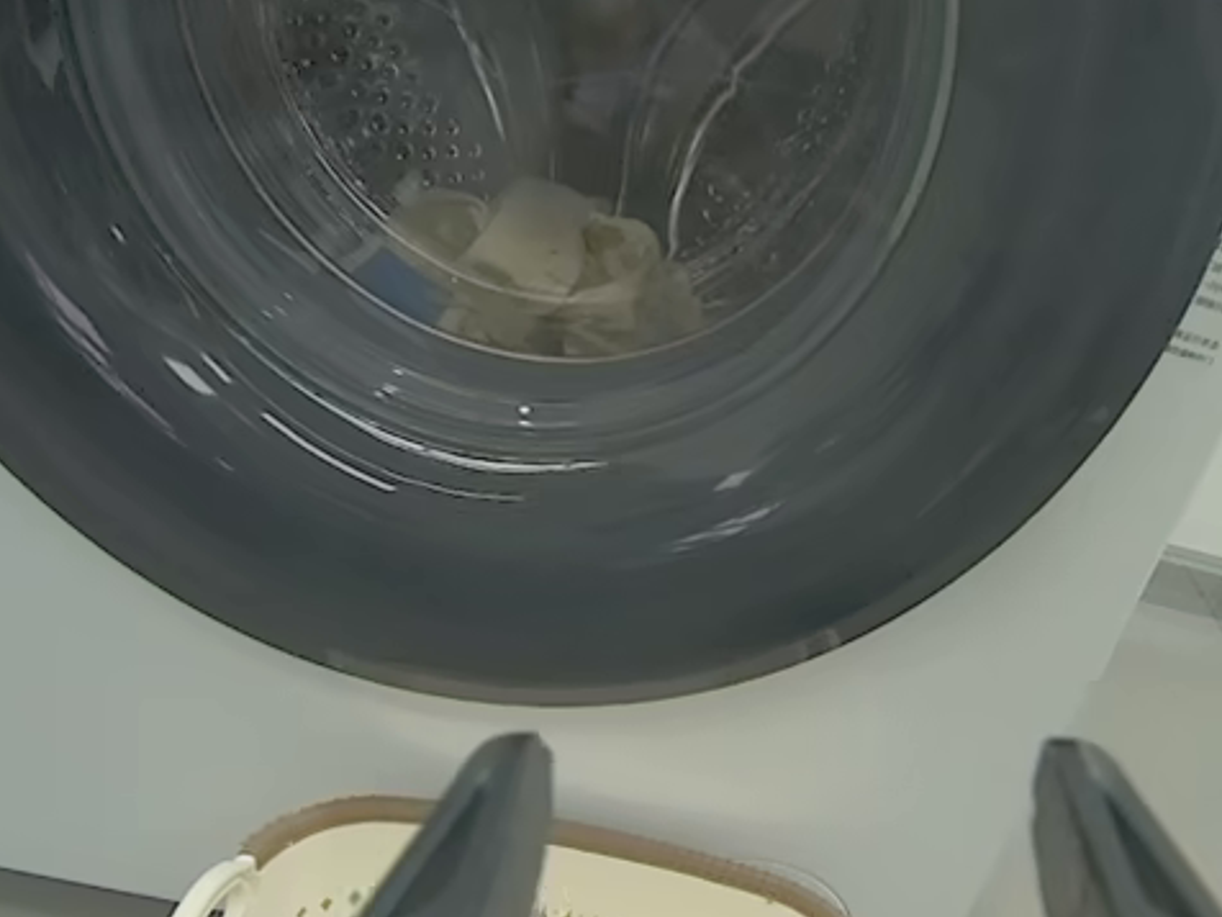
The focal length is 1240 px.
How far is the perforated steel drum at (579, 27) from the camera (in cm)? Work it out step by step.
Real span ≈ 27.2 cm
Edge pixels: (134, 17), (940, 36)
Span in the image = √((940 - 134)² + (36 - 17)²) = 806 px
Distance = focal length × real span / span in the image = 1240 × 27.2 / 806 = 41.8 cm
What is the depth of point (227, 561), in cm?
45.3
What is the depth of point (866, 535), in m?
0.447
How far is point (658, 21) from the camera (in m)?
0.429
